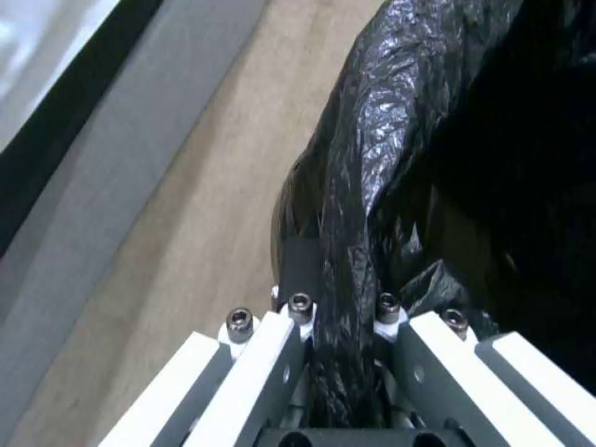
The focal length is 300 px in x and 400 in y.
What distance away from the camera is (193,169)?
1.841 ft

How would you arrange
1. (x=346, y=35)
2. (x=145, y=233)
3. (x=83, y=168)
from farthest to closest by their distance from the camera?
1. (x=346, y=35)
2. (x=145, y=233)
3. (x=83, y=168)

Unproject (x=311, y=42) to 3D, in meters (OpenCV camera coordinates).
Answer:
(0.026, -0.308, 0.678)

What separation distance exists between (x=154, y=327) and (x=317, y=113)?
1.329 feet

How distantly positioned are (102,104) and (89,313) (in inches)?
9.57

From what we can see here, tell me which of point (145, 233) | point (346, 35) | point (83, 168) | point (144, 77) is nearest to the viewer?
point (83, 168)

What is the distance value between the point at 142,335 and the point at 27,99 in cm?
28.2

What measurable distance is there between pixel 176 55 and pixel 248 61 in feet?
0.68

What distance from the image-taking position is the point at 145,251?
0.50 meters

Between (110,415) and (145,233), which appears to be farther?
(145,233)

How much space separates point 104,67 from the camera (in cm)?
34.0

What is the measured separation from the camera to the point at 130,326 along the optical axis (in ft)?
1.50

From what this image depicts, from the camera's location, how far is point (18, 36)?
23.0 cm

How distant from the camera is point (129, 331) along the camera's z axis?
0.45m

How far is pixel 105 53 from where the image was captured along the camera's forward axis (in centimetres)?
33.1

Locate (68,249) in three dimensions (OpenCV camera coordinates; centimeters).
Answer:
(-31.4, 2.4, 40.7)

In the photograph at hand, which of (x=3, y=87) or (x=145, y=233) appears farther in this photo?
(x=145, y=233)

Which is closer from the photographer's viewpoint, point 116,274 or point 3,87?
point 3,87

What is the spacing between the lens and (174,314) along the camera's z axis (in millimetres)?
462

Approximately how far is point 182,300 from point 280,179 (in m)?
0.22

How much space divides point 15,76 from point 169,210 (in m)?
0.30

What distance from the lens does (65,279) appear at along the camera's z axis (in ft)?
1.37

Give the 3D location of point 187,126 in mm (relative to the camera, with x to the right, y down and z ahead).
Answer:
(-214, -141, 572)
